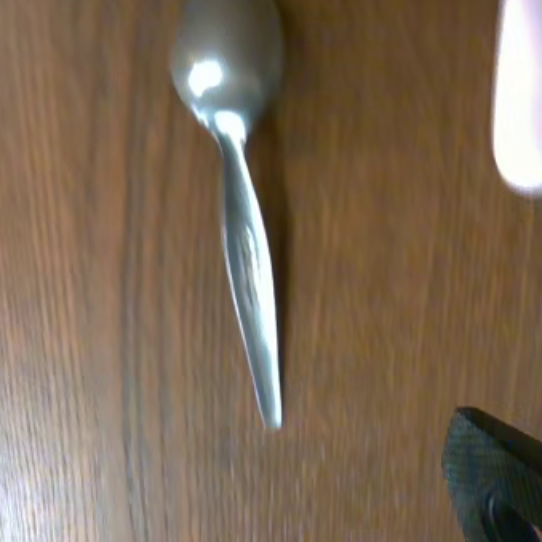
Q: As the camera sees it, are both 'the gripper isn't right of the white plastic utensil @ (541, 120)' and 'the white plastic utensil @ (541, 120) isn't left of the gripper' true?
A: Yes.
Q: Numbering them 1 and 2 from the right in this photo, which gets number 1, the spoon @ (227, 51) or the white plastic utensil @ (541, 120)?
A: The white plastic utensil.
